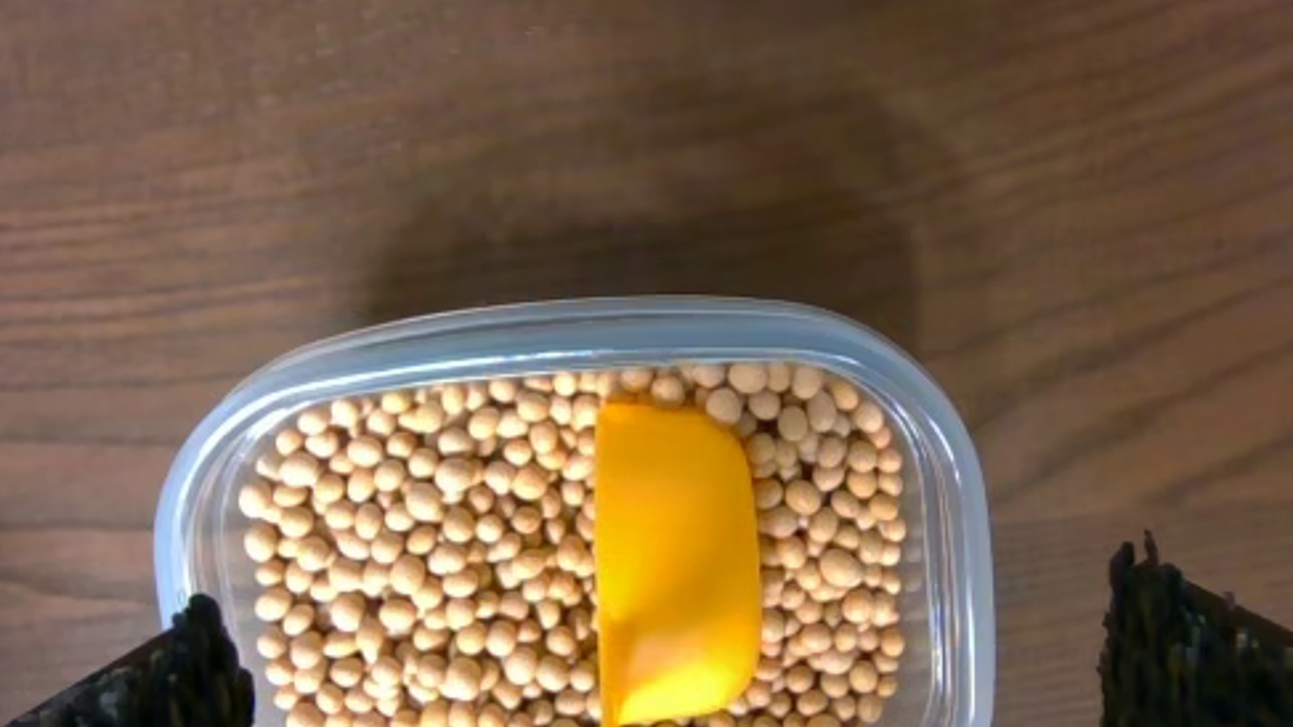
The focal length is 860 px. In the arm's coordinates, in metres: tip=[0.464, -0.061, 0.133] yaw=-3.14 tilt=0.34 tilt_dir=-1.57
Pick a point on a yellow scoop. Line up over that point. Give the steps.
Yellow scoop: at (675, 508)
Where the gripper would land: (648, 508)
Gap right in the image ~ 0.005 m
Gap up in the image ~ 0.000 m
Image right, in the arm's axes = (cos(yaw), sin(yaw)) = (cos(-3.14), sin(-3.14)) = (-1.000, -0.002)
Image up, in the arm's axes = (-sin(yaw), cos(yaw)) = (0.002, -1.000)
Move = gap right * image right + gap up * image up = 0.005 * (-1.000, -0.002) + 0.000 * (0.002, -1.000) = (-0.005, 0.000) m
Goal = tip + move = (0.464, -0.061) + (-0.005, 0.000) = (0.459, -0.061) m
Distance to move = sqrt((-0.005)**2 + 0.000**2) = 0.005 m
Lined up to begin with (within 0.02 m)? 0.005 < 0.02, so yes
